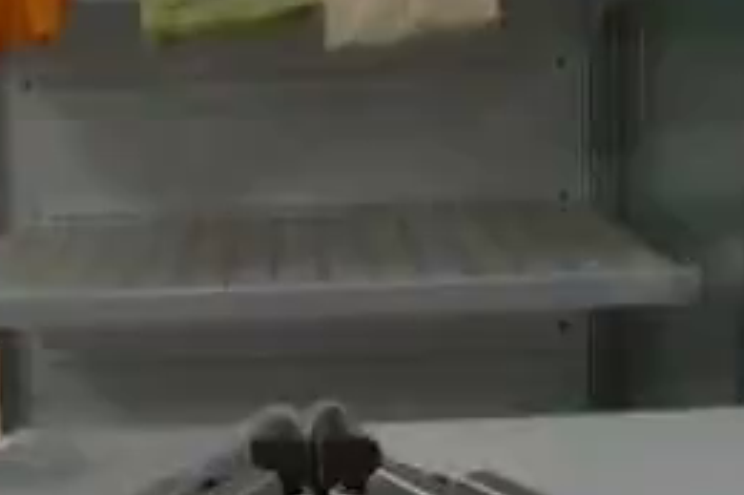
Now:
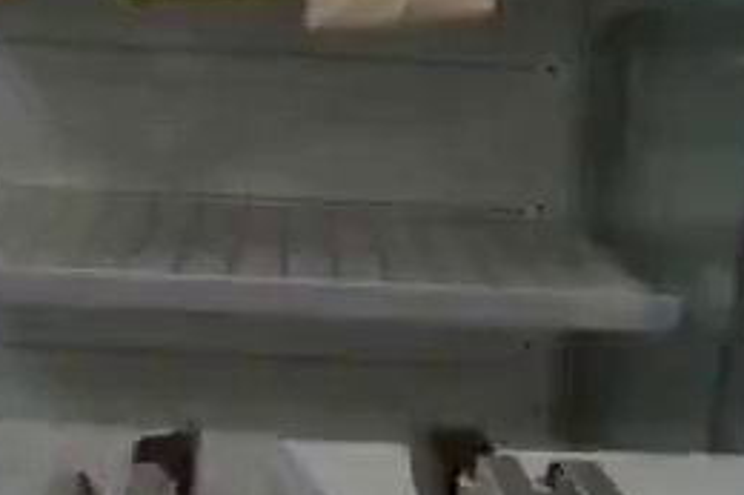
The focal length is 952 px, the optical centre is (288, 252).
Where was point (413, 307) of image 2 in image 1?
[448, 299]
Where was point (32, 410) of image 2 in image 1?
[99, 427]
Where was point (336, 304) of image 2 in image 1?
[376, 302]
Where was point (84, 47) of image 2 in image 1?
[119, 82]
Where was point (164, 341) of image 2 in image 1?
[217, 352]
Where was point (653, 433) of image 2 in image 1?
[687, 398]
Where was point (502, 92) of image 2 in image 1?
[516, 89]
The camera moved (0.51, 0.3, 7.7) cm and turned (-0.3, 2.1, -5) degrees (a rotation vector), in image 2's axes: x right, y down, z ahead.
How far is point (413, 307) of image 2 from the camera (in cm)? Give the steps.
In image 1: (448, 299)
Lens distortion: small
With the camera's turn undone = (448, 299) rotated by (0.3, -2.1, 5) degrees = (408, 306)
Parallax in x = 408 - 413 = -5 px, too small to triangulate
Depth by eye ≈ 98.4 cm
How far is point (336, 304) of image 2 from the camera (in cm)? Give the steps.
In image 1: (376, 302)
Lens distortion: small
With the camera's turn undone = (376, 302) rotated by (0.3, -2.1, 5) degrees = (336, 303)
Parallax in y = 303 - 304 = -1 px, too small to triangulate
Depth by eye ≈ 98.3 cm
